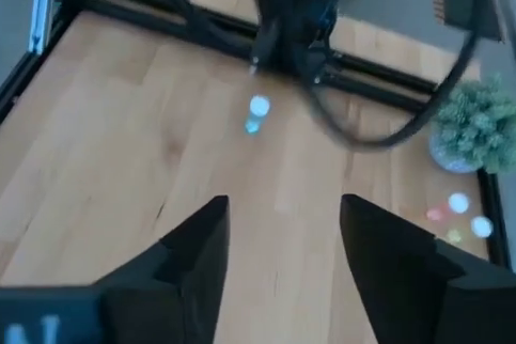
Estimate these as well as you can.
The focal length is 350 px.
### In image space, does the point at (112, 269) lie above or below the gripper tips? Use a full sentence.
In the camera image, the point at (112, 269) is below the gripper tips.

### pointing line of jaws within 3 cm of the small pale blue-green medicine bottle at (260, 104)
no

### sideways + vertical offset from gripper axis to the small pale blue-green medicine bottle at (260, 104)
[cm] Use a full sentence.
It's 0.7 cm to the left and 4.5 cm down in the gripper's frame.

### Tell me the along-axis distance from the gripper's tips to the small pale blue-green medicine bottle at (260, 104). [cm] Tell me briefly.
37.4 cm more.

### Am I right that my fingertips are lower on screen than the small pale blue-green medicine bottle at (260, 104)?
Yes.

